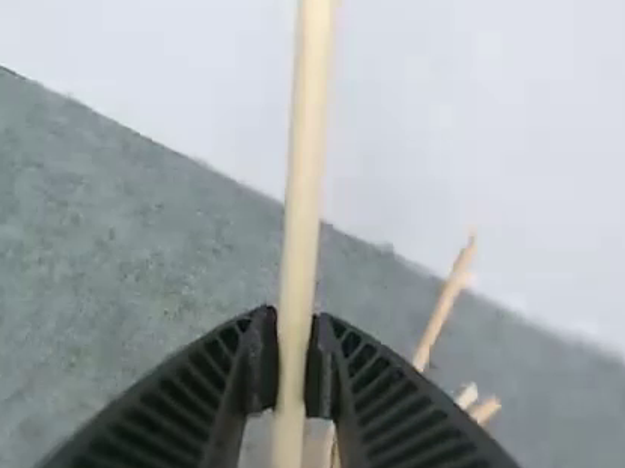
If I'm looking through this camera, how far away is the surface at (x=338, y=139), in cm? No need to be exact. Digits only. 57
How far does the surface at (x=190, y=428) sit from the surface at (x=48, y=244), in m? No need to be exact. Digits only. 0.41
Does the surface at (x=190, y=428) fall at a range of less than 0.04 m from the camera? no
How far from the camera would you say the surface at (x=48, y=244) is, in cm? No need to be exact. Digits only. 47
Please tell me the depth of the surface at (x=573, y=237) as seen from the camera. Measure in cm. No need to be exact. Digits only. 60
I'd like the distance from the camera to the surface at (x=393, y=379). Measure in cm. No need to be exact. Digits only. 11
